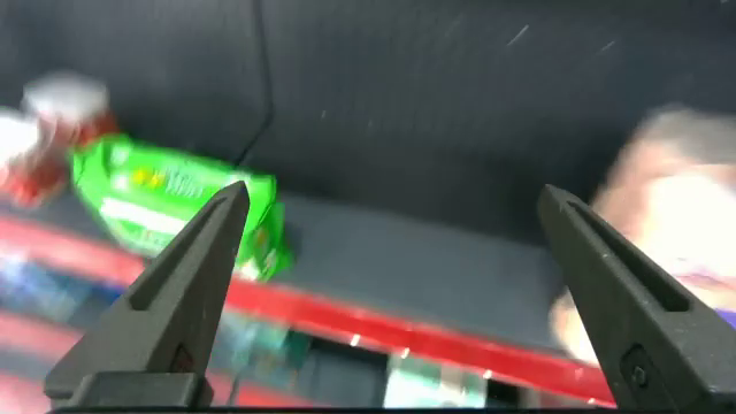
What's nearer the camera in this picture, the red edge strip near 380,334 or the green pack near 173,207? Between the red edge strip near 380,334 and the green pack near 173,207, the one that comes first in depth is the green pack.
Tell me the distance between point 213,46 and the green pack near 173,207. As the crow flies, point 213,46 to the green pack near 173,207 is 33.8 centimetres.
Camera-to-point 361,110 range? In this image, the depth of point 361,110 is roughly 57.6 centimetres.
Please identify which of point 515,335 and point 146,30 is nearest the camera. Checking point 515,335 against point 146,30, the one with less depth is point 515,335.
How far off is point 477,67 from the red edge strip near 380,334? The distance separating the red edge strip near 380,334 and point 477,67 is roughly 35.8 centimetres.
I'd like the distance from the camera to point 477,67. The distance from the camera to point 477,67 comes out to 49.6 centimetres.
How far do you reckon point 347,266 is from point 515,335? A straight line from point 347,266 to point 515,335 would be 18.6 centimetres long.
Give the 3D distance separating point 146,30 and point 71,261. Measured in 3D, the distance from point 146,30 to point 71,261 is 35.9 centimetres.
